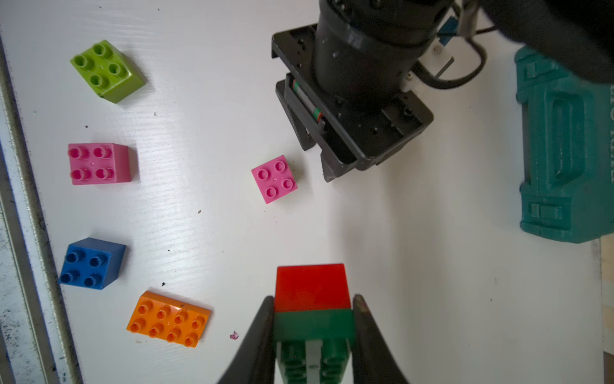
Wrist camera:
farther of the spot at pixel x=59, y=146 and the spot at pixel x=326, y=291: the spot at pixel x=59, y=146
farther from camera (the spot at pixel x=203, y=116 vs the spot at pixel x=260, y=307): the spot at pixel x=203, y=116
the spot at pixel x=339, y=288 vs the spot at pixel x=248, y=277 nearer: the spot at pixel x=339, y=288
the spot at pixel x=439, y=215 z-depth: 29 cm
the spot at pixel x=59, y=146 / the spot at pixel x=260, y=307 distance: 24 cm
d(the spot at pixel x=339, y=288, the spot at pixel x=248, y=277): 17 cm
